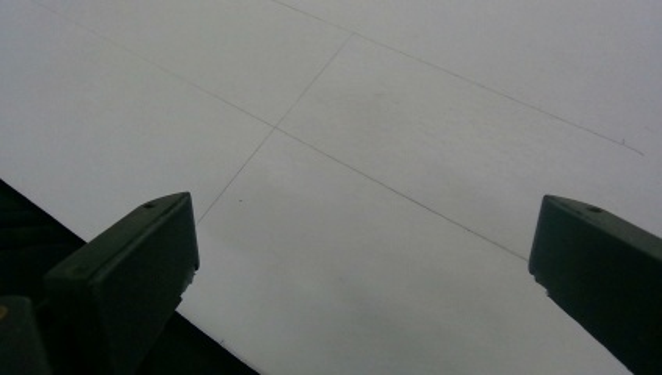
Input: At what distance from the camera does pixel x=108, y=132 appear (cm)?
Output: 21 centimeters
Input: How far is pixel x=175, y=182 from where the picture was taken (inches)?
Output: 7 inches
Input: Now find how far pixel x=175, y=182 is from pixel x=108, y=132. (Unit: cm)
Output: 6 centimeters
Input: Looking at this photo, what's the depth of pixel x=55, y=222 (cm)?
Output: 18 centimeters
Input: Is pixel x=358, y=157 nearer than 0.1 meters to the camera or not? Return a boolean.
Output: false
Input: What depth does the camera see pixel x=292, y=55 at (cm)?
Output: 23 centimeters
